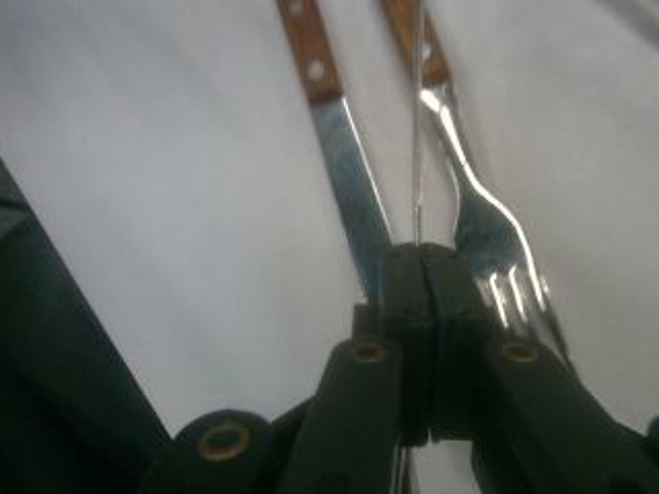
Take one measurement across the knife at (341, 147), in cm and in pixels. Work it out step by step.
Actual size ≈ 1.2 cm
Edges: (325, 152), (358, 142)
Apparent size = √((358 − 325)² + (152 − 142)²) = 34 px
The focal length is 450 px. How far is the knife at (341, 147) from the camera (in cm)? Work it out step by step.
Depth = focal length × actual size ÷ apparent size = 450 × 1.2 ÷ 34 = 15.9 cm
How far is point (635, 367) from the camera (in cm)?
13.3
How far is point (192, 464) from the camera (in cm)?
5.1
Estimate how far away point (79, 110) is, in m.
0.19
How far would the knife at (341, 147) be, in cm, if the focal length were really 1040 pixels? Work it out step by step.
Depth = focal length × actual size ÷ apparent size = 1040 × 1.2 ÷ 34 = 36.7 cm
